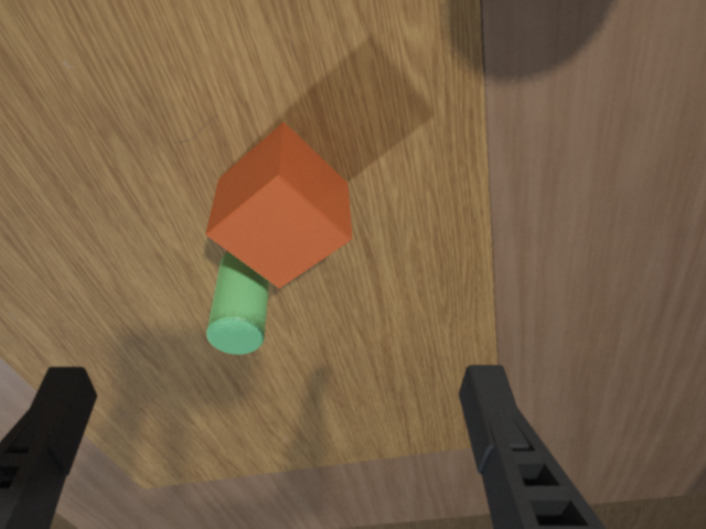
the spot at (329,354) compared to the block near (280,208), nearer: block near (280,208)
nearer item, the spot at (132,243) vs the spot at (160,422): spot at (132,243)
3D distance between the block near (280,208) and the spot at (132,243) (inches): 5.1
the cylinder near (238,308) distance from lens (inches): 11.6
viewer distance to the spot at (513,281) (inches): 14.5
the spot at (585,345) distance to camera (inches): 16.6
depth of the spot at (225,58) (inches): 9.9
